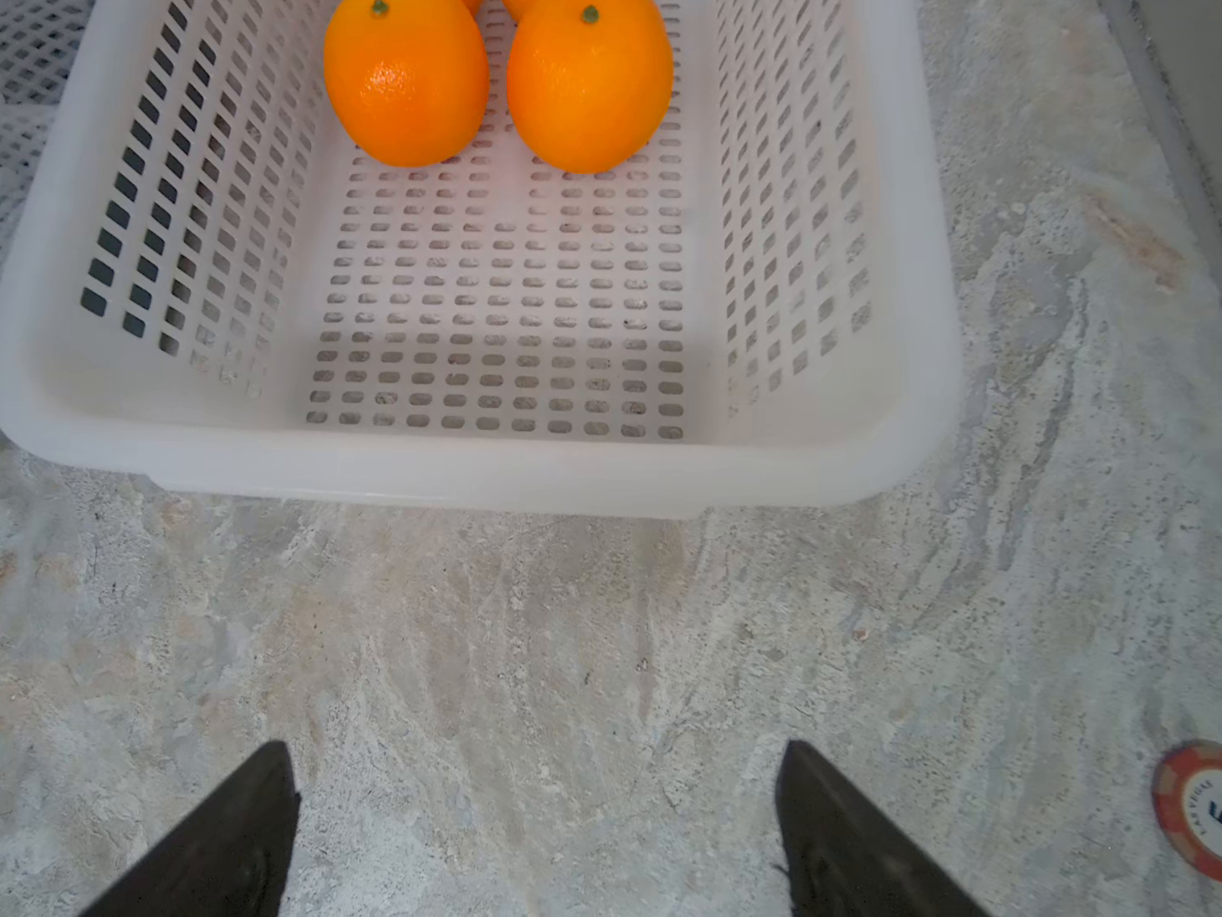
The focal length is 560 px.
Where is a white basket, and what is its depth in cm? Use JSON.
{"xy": [672, 336], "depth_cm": 25.6}
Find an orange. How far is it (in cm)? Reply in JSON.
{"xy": [593, 53], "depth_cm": 23.4}
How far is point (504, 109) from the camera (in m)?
0.295
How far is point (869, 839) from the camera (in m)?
0.070
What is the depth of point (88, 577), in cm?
25.5
